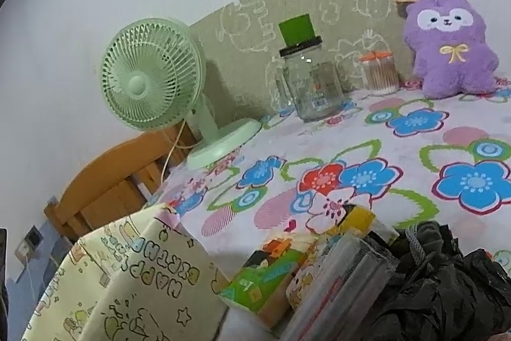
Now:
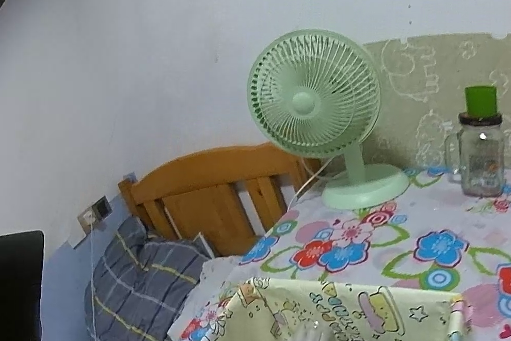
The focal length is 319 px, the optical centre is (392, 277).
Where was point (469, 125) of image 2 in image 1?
[286, 55]
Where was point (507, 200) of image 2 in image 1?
[342, 115]
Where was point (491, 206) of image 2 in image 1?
[323, 124]
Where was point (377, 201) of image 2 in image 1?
[226, 152]
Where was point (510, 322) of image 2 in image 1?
[296, 216]
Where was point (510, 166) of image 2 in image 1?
[361, 87]
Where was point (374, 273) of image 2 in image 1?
[201, 210]
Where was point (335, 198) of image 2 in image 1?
[193, 160]
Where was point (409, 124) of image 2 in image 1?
[256, 75]
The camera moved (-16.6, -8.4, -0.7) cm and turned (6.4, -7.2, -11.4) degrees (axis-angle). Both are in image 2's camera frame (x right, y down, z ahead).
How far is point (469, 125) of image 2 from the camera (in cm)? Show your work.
In image 1: (286, 55)
Lens distortion: too large to triangulate
Estimated depth ~ 44.8 cm
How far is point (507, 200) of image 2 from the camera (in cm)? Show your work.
In image 1: (342, 115)
Lens distortion: too large to triangulate
Estimated depth ~ 50.0 cm
